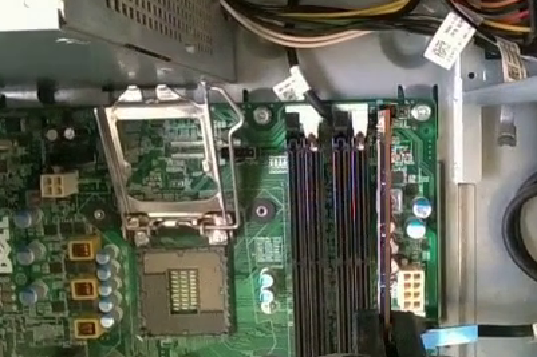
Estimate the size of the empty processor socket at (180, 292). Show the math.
Actual size: about 3.9 cm
Edge pixels: (141, 294), (225, 291)
Size in the image = sqrt((225 - 141)^2 + (294 - 291)^2) = 84 px
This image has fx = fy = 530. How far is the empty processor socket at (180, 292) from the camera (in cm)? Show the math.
Distance = focal length * actual size / size in the image = 530 * 3.9 / 84 = 24.6 cm
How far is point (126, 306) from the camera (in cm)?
24.6
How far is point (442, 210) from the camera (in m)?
0.253
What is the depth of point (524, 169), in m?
0.256
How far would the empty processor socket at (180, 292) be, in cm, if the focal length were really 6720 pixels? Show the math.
Distance = focal length * actual size / size in the image = 6720 * 3.9 / 84 = 312.0 cm
